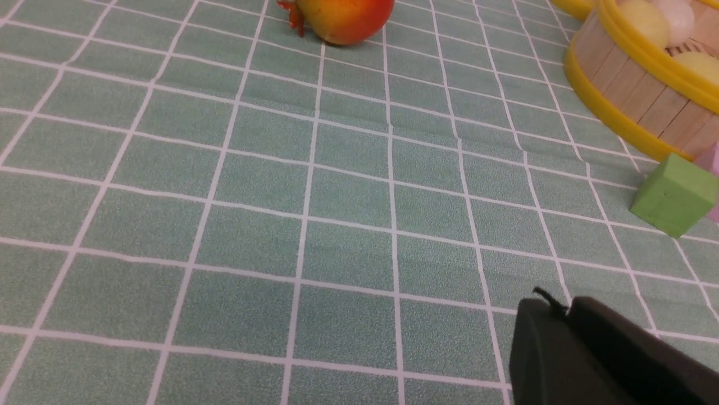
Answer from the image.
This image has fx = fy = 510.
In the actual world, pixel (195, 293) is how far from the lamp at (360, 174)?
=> not visible
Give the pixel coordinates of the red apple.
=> (342, 20)
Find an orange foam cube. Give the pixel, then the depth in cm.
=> not in this picture
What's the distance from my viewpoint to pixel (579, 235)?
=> 30.5cm
